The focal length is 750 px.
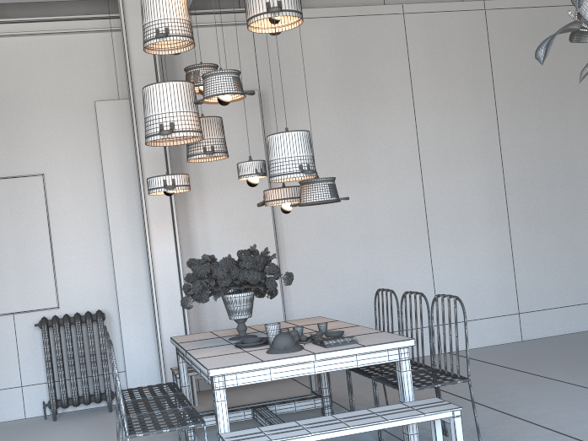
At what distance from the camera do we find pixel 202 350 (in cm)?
485

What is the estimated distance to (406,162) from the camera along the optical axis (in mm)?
8317

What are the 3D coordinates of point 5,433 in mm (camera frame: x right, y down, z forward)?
(-2581, 1910, 6491)

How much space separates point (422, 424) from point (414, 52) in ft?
14.6

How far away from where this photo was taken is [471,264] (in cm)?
847

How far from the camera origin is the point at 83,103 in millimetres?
7386

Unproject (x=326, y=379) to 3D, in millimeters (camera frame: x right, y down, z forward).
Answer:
(262, 1272, 5990)

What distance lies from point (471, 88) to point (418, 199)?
4.62 feet

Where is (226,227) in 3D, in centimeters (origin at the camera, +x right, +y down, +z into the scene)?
(-68, 7, 755)

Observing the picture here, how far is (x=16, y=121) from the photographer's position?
23.6 ft

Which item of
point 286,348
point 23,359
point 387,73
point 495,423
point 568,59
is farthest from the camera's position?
point 568,59

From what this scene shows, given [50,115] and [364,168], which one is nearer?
[50,115]

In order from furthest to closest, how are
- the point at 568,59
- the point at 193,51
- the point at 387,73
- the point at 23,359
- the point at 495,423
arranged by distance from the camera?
the point at 568,59, the point at 387,73, the point at 193,51, the point at 23,359, the point at 495,423

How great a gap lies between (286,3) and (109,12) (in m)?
2.83

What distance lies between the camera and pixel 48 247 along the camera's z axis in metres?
7.21

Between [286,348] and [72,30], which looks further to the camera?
[72,30]

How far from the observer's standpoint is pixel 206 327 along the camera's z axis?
7433mm

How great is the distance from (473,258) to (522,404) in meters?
2.89

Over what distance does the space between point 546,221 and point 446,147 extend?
147cm

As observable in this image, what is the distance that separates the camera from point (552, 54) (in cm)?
888

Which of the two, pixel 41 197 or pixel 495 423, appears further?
pixel 41 197

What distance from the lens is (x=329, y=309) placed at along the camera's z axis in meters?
7.98

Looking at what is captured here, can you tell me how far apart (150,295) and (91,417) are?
4.23 feet
